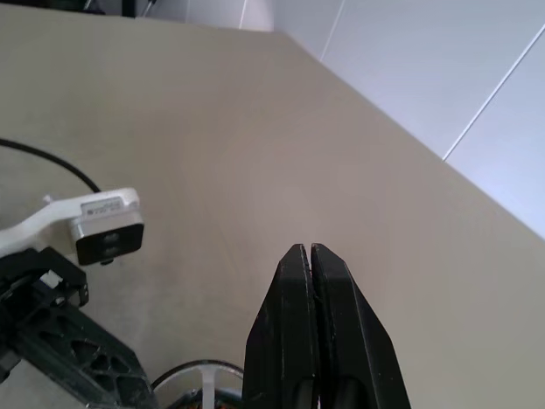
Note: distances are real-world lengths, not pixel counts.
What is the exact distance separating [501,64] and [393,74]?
18.0 centimetres

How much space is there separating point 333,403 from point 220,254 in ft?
0.877

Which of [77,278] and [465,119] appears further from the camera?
[465,119]

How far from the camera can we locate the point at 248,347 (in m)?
0.069

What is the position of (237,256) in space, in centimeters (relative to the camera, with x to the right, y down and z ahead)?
(-3.3, 4.9, 32.7)

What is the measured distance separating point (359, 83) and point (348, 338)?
0.713 meters

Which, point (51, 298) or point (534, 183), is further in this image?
point (534, 183)

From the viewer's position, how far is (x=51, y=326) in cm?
14.5

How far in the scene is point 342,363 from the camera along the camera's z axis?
62 mm

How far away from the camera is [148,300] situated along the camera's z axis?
26.9 cm

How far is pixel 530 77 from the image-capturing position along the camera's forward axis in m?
0.492

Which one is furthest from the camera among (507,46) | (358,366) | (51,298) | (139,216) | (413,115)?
(413,115)

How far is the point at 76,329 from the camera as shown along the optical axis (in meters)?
0.148

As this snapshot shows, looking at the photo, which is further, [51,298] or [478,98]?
[478,98]

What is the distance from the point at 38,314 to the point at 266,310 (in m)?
0.127

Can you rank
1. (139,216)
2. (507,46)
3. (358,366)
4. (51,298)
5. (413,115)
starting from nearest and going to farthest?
1. (358,366)
2. (51,298)
3. (139,216)
4. (507,46)
5. (413,115)

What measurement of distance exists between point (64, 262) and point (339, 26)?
0.730m

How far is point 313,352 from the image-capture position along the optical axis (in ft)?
0.208

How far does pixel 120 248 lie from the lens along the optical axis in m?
0.203

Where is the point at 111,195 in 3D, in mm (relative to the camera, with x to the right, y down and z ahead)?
(-91, -5, 193)

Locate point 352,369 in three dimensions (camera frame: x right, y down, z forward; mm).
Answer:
(14, 29, 61)

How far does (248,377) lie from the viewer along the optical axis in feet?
0.208

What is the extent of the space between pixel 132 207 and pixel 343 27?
679 mm
